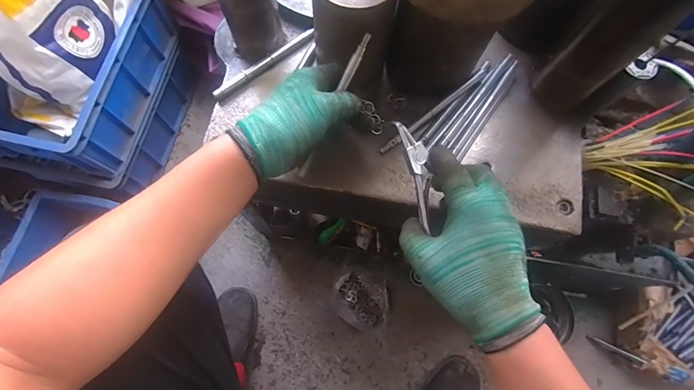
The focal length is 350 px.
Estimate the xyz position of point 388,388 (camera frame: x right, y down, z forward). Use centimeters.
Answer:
(8.9, 41.6, 76.4)

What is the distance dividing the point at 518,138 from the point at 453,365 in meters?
0.540

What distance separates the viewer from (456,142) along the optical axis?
42.4 centimetres

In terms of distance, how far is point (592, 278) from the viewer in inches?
32.56

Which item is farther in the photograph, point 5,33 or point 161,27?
point 161,27

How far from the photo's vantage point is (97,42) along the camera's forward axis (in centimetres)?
67.6

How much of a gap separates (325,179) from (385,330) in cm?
50.8

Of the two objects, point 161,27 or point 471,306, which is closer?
point 471,306

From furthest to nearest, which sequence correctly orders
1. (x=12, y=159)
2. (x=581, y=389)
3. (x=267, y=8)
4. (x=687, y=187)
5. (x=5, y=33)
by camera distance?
1. (x=12, y=159)
2. (x=5, y=33)
3. (x=687, y=187)
4. (x=267, y=8)
5. (x=581, y=389)

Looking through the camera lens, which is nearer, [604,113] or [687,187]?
[687,187]

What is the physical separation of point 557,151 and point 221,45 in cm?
45.2

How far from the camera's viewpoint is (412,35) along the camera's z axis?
44.9 centimetres

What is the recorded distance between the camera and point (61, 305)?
0.271 metres

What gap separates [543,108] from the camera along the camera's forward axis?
1.498 feet

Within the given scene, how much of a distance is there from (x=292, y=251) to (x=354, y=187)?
0.455m

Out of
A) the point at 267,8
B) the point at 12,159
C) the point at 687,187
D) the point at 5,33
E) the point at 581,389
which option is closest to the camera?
the point at 581,389

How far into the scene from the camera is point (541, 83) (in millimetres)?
449

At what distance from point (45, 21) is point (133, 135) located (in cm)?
23.1

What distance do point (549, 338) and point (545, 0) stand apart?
38.8cm

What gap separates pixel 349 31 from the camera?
36.5cm

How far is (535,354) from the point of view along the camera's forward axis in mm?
263

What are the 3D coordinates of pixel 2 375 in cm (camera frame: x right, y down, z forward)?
(-24.4, 12.7, 25.1)

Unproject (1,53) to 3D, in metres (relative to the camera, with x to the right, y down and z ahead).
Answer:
(-0.562, -0.230, 0.577)
